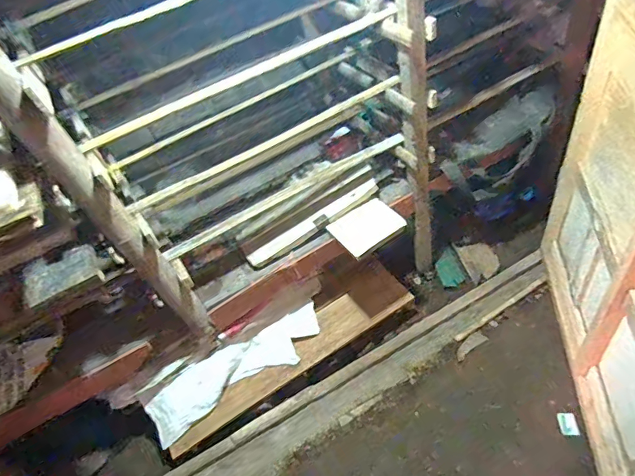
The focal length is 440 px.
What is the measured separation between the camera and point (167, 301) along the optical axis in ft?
3.947

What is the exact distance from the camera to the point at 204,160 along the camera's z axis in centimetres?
173.9

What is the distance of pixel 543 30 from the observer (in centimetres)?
152.6

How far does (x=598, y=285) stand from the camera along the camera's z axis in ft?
4.098

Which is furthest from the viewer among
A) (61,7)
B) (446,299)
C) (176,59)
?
(446,299)

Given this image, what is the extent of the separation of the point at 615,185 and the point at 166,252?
1.204 metres

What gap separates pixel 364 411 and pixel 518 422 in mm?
487

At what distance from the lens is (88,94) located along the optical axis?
144.9 cm

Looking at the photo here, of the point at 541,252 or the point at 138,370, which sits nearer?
the point at 138,370

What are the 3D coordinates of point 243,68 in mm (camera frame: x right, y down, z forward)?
(-274, -626, 1625)

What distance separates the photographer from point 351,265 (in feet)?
5.259

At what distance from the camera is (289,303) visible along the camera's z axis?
1.561 m

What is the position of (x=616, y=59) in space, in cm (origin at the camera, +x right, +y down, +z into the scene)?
(76.1, -45.4, 112.2)

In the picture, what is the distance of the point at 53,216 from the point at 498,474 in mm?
1410

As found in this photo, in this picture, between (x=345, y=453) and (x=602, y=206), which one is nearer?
(x=602, y=206)

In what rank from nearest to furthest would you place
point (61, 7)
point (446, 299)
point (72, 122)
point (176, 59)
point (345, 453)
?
1. point (72, 122)
2. point (61, 7)
3. point (345, 453)
4. point (176, 59)
5. point (446, 299)

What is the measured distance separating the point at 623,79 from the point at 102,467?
185.4cm

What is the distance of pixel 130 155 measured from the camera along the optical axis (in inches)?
62.19

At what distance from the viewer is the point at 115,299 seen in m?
1.352

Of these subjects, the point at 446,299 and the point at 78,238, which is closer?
the point at 78,238

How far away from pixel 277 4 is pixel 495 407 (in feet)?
4.973

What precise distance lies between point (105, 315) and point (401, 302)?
100.1cm

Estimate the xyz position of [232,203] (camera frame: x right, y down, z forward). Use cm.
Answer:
(-31.7, -13.0, 165.4)
